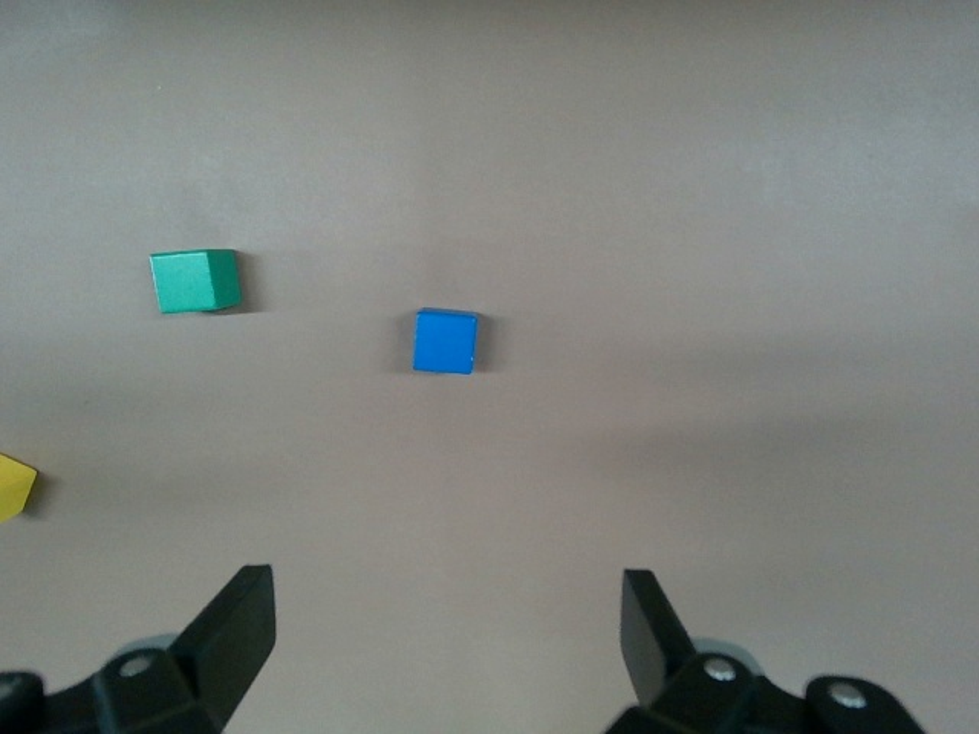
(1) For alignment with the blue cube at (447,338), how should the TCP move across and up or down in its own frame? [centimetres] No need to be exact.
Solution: left by 2 centimetres; up by 5 centimetres
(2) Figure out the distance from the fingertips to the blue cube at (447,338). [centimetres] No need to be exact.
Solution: about 34 centimetres
